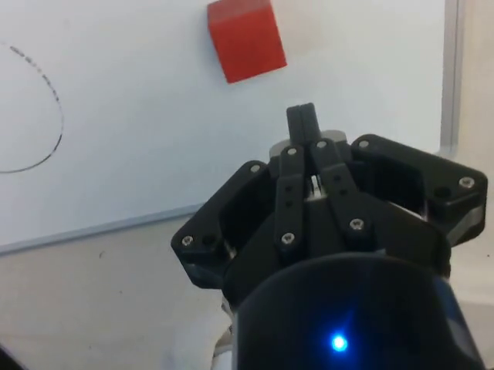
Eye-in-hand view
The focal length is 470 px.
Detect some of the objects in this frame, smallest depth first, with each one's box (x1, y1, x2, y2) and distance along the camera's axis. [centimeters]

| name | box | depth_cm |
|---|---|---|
| red cube | [208, 0, 286, 83] | 34.9 |
| whiteboard | [0, 0, 459, 252] | 44.7 |

